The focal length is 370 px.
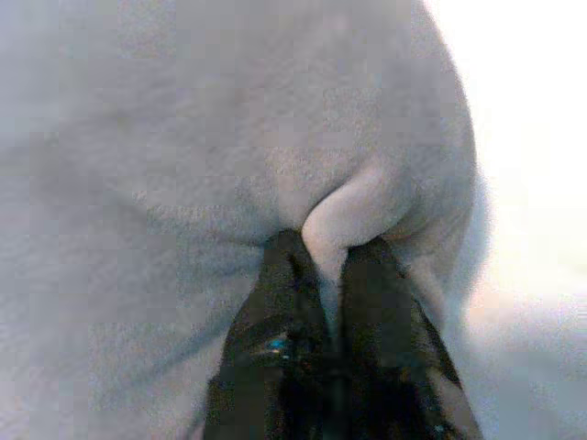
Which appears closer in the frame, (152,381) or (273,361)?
(273,361)

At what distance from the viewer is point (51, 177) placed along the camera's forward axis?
8.1 centimetres

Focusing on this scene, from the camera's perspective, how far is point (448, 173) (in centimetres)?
9.9

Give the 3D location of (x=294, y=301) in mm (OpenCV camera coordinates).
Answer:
(0, 15, 68)

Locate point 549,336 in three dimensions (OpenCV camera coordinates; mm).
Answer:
(77, 36, 111)

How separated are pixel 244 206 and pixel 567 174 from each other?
4.00 inches

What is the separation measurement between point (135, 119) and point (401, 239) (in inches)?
2.76

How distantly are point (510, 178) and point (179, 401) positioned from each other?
109 mm

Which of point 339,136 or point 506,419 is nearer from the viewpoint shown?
point 339,136

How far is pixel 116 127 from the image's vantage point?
0.267ft

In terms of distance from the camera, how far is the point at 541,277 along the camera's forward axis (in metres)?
0.113

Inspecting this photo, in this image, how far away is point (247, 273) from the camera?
0.089m

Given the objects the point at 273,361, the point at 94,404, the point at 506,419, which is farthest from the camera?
the point at 506,419

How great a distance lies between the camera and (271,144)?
85mm

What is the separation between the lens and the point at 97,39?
7.9cm

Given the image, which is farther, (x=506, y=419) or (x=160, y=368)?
(x=506, y=419)

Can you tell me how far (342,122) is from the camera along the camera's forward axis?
82 millimetres

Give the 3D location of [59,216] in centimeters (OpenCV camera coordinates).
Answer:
(-5.1, 0.0, 8.1)

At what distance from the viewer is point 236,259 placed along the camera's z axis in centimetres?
8.8

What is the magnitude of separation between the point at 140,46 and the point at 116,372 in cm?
7.1

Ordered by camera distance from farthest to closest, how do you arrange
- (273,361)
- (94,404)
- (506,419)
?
(506,419), (94,404), (273,361)

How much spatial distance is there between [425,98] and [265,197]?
0.151ft

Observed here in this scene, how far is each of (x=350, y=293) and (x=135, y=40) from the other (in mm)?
69
